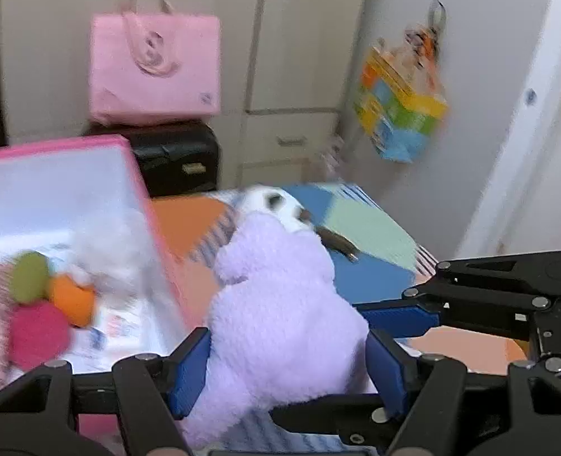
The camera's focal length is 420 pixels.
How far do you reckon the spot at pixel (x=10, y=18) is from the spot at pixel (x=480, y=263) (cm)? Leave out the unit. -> 107.3
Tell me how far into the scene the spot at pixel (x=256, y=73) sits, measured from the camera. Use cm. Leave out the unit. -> 116.6
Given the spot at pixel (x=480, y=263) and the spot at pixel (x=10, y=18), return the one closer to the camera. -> spot at pixel (x=480, y=263)
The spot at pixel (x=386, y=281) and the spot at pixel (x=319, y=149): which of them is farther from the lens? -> spot at pixel (x=319, y=149)
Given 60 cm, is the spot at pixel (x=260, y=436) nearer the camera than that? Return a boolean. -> true
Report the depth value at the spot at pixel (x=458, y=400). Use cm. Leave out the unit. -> 7.8
